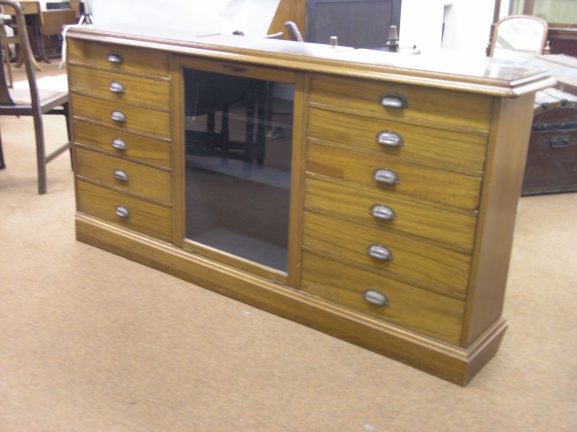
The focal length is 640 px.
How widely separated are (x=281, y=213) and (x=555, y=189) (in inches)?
75.8

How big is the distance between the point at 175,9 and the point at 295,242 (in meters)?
2.43

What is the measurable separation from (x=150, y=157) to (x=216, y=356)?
83 centimetres

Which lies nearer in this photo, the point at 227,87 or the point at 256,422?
the point at 256,422

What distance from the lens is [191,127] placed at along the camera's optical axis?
2.22 meters

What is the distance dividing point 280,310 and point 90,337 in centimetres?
61

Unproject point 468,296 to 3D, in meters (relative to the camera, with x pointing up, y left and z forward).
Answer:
(-0.22, -0.48, 1.72)

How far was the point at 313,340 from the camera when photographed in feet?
6.59

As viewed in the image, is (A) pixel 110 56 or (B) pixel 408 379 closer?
(B) pixel 408 379

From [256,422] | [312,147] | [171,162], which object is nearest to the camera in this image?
[256,422]

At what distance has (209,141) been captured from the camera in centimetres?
223

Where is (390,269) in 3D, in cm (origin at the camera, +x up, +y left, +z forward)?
(-16, -29, 185)

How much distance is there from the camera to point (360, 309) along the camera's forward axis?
1955mm

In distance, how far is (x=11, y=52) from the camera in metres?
7.23

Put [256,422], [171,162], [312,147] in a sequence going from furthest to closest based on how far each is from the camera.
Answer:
[171,162], [312,147], [256,422]

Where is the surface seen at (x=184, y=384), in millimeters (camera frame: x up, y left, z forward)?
(-465, 287, 1771)

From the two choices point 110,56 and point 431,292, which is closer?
point 431,292

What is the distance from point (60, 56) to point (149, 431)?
22.7ft

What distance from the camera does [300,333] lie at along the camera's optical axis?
2.04 metres

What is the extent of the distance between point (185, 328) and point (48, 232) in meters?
1.03

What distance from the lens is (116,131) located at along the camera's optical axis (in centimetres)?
242

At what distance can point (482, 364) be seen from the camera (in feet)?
6.16

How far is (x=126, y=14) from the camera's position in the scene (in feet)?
12.8
